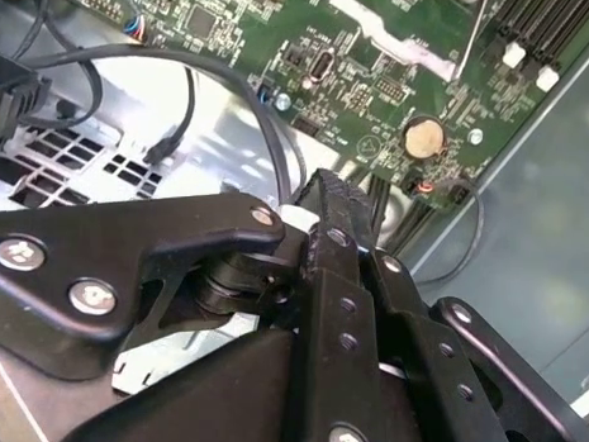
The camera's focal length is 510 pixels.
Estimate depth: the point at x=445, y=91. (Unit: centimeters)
25.0
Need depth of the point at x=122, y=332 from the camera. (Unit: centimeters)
6.8
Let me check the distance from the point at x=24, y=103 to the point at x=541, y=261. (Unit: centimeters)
21.1
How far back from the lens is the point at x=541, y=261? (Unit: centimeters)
20.0
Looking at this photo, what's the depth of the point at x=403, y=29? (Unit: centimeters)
23.8
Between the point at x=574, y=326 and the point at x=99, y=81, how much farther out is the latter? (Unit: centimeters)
7.2
